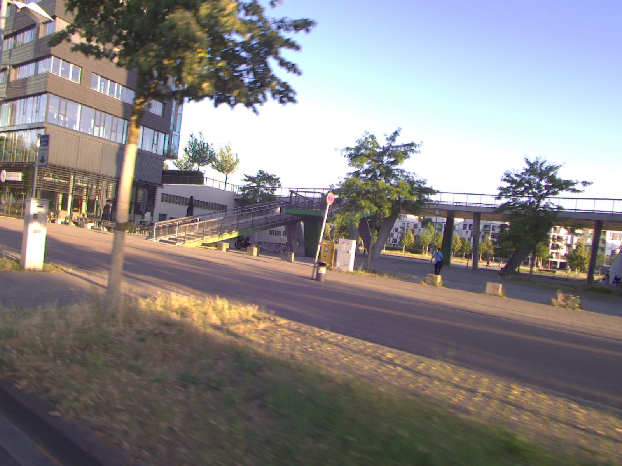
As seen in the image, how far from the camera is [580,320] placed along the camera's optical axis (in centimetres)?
1150

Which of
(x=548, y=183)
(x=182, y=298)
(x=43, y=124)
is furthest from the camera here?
(x=43, y=124)

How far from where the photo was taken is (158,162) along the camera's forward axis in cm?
4310

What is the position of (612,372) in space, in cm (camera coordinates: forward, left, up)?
(649, -511, -228)

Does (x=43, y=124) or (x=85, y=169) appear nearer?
(x=43, y=124)

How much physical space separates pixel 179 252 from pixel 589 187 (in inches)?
1132

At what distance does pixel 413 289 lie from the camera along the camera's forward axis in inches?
581

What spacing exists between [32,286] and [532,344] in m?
10.1

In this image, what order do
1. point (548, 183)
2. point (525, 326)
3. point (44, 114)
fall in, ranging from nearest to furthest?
point (525, 326) → point (548, 183) → point (44, 114)

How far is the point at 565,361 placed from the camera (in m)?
6.91

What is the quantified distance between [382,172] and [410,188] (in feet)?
5.62

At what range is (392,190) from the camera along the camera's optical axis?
18594 mm

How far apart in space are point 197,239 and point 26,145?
23.4m

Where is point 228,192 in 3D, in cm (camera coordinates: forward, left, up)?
(5273, 1142, 531)

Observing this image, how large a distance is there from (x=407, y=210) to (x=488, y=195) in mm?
21409

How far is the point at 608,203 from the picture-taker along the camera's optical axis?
3225 centimetres

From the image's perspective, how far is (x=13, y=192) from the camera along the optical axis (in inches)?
1425

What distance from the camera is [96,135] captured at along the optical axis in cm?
3810

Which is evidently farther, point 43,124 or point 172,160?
point 172,160

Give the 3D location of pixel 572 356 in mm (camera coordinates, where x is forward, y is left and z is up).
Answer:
(7322, -4993, -2273)

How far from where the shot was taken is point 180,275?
39.4 feet

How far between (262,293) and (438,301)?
5769 millimetres

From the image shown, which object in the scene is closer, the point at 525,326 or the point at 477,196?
the point at 525,326
